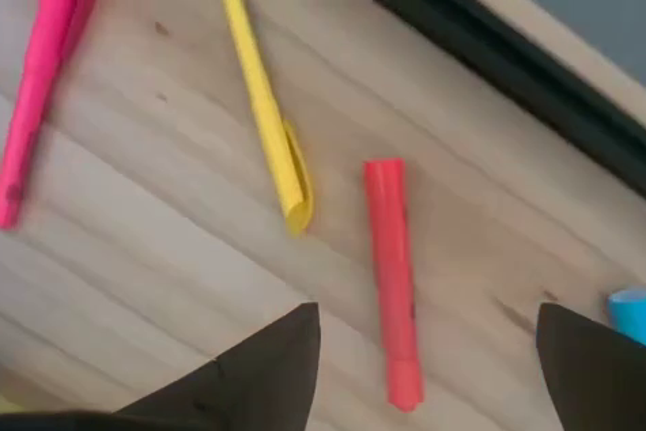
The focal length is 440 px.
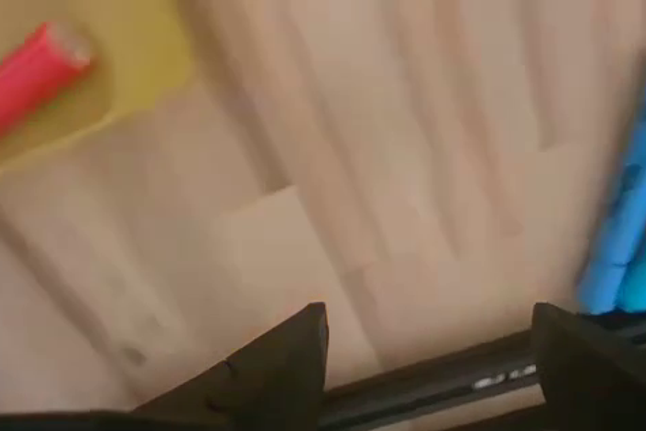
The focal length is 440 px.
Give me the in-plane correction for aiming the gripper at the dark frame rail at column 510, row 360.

51mm to the right and 77mm down, roughly.

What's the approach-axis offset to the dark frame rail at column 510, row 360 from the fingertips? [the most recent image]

About 94mm, forward only.

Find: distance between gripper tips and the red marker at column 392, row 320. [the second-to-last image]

My estimate: 99mm.

